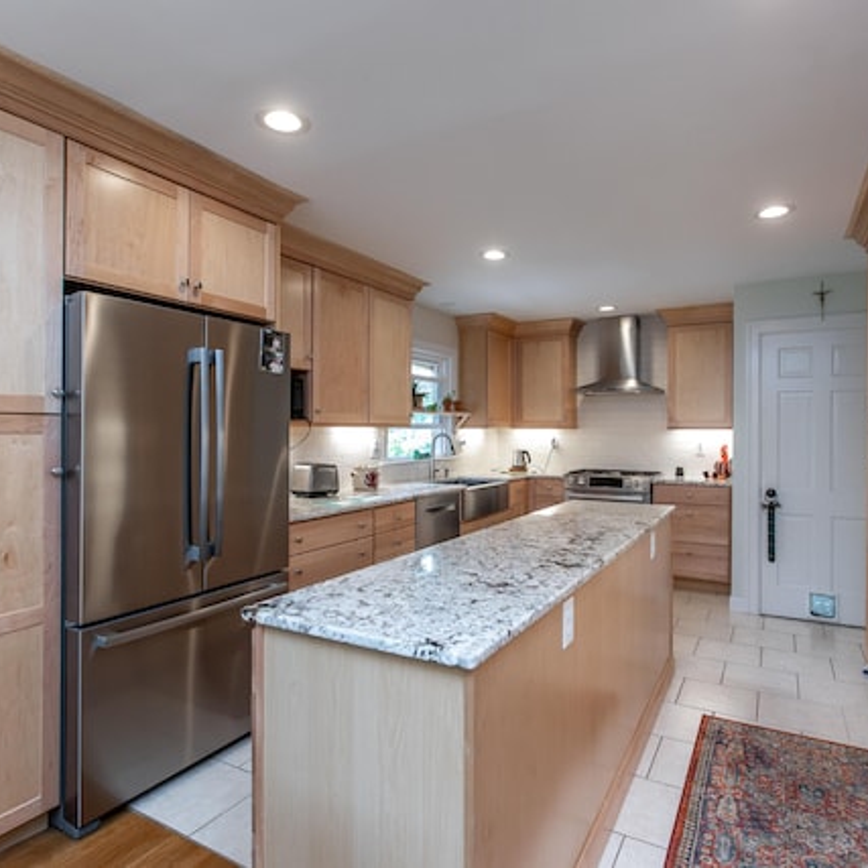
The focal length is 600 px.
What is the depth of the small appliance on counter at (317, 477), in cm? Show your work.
Edge pixels: (290, 479), (339, 479)
True size ≈ 30.8 cm
Apparent size = 339 - 290 = 49 px
Distance from the camera = focal length · true size / apparent size = 600 · 30.8 / 49 = 377.1 cm
